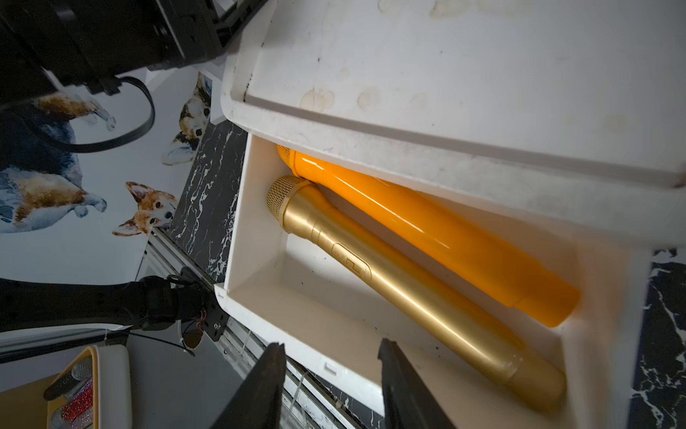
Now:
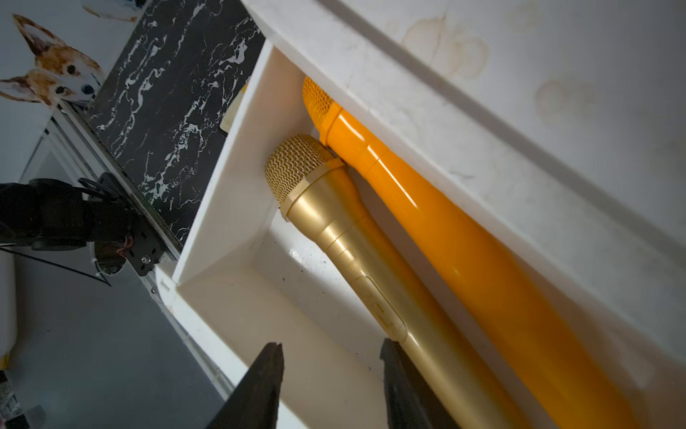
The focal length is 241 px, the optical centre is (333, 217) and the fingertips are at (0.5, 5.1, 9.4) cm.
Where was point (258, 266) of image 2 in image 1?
[283, 280]
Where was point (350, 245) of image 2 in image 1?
[321, 227]
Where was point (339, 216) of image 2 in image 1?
[312, 212]
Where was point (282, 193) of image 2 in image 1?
[276, 212]
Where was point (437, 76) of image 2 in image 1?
[317, 113]
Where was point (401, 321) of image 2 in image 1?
[365, 265]
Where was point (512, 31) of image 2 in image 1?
[341, 81]
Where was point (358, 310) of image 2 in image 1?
[355, 285]
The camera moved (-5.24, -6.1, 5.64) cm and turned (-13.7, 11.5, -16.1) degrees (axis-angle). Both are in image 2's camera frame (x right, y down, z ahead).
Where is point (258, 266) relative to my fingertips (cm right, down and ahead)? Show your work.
Match in image 1: (283, 280)
Lens distortion: small
Without the rotation = (283, 280) rotated by (13.7, -11.5, 16.1) degrees = (224, 200)
Shift in y = 200 − 266 = -66 px
Pixels from centre = 200 − 217 = -17 px
Depth = (focal length × move down − pixels from centre × move ahead) / shift = (241 × (-6.1) − (-17) × 5.64) / (-66) = (-1470.1 − (-95.88)) / (-66) = -1374.22 / (-66) = 20.8 cm
Right of the camera ≈ -6.5 cm
Down from the camera ≈ 3.9 cm
From the fingertips = (right, down, depth) − fingertips = (-6.5, 3.9, 20.8) − (0.5, 5.1, 9.4) = (-7.0, -1.2, 11.4) cm
Between the fingers? no
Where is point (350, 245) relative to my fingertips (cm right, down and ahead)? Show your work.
Match in image 1: (321, 227)
Lens distortion: small
Without the rotation = (321, 227) rotated by (13.7, -11.5, 16.1) degrees = (277, 158)
Shift in y = 158 − 245 = -87 px
Pixels from centre = 158 − 217 = -59 px
Depth = (focal length × move down − pixels from centre × move ahead) / shift = (241 × (-6.1) − (-59) × 5.64) / (-87) = (-1470.1 − (-332.76)) / (-87) = -1137.34 / (-87) = 13.1 cm
Right of the camera = (x − centre x) × depth / focal length = (350 − 333) × 13.1 / 241 = 0.9 cm
Down from the camera = (y − centre y) × depth / focal length = (245 − 217) × 13.1 / 241 = 1.5 cm
From the fingertips = (right, down, depth) − fingertips = (0.9, 1.5, 13.1) − (0.5, 5.1, 9.4) = (0.4, -3.6, 3.7) cm
Between the fingers? no
